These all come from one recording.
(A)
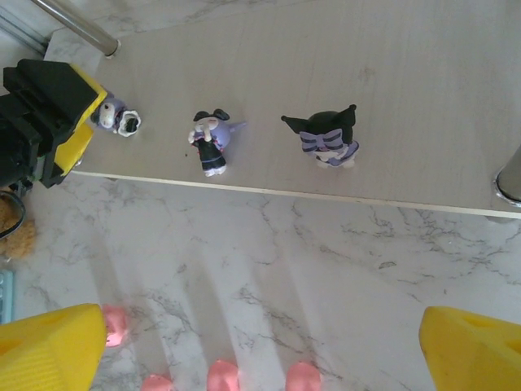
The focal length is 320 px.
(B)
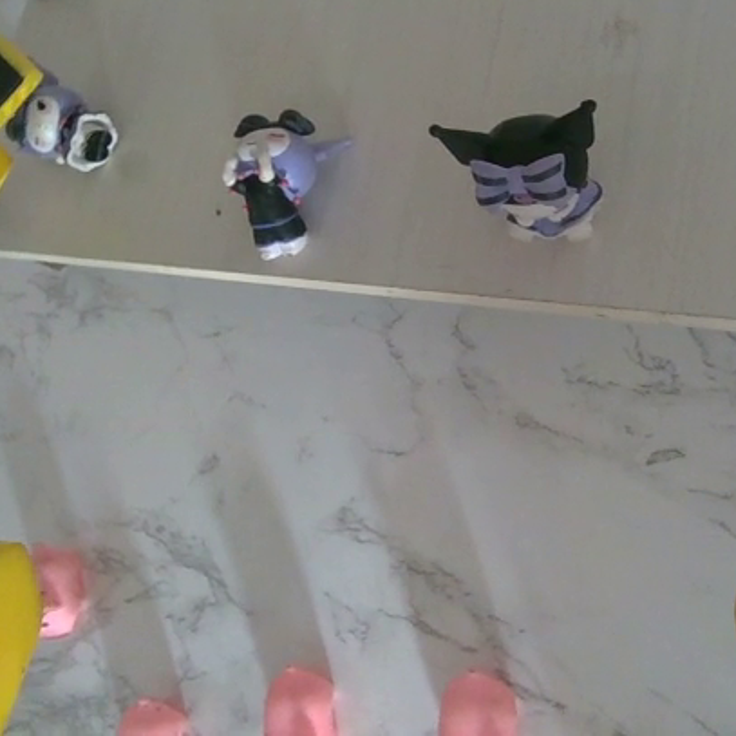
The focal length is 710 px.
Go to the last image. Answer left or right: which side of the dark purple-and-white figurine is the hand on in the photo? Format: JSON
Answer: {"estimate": "right"}
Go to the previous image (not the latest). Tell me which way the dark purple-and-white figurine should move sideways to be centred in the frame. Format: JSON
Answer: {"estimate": "right"}
